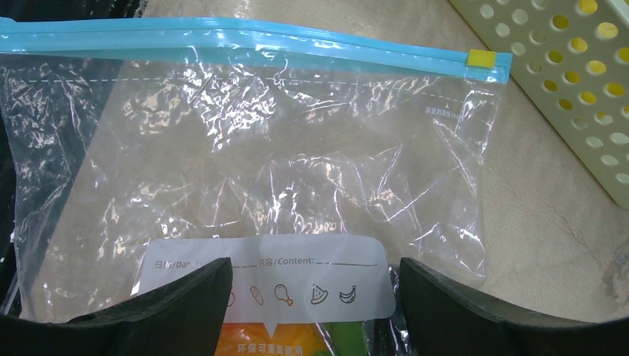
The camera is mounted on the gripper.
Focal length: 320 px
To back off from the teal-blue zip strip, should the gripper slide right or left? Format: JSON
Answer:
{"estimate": "right"}
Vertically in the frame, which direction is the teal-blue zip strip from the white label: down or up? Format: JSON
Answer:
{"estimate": "up"}
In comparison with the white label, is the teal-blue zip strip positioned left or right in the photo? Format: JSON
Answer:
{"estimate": "left"}
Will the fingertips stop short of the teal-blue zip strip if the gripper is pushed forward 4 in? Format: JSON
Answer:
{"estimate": false}
